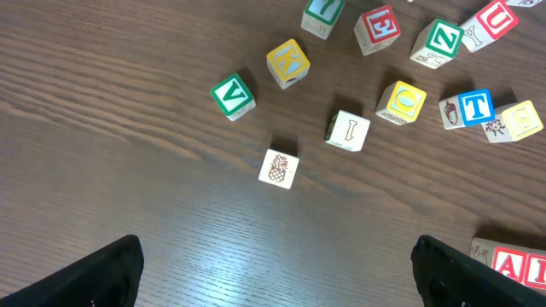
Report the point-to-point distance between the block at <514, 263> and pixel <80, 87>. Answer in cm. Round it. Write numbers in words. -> forty-five centimetres
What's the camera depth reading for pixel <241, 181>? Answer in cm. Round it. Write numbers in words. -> twenty-eight centimetres
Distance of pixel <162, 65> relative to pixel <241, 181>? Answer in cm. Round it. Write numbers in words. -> fourteen centimetres
